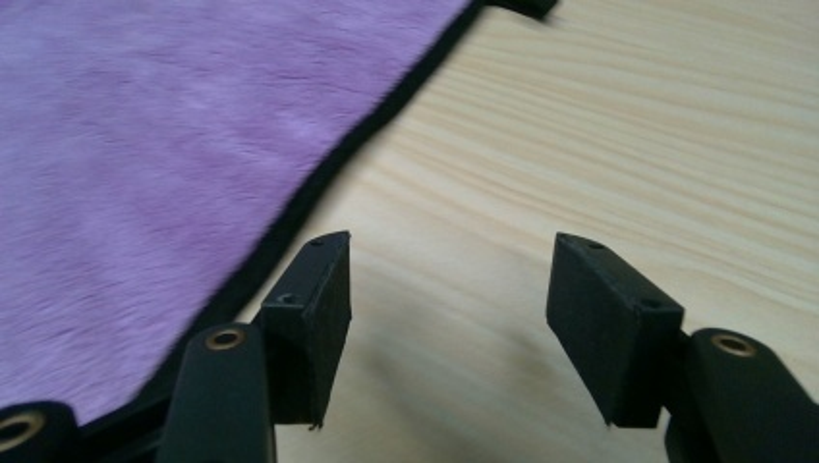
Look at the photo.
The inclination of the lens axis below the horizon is 58°.
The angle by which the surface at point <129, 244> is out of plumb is 89°.
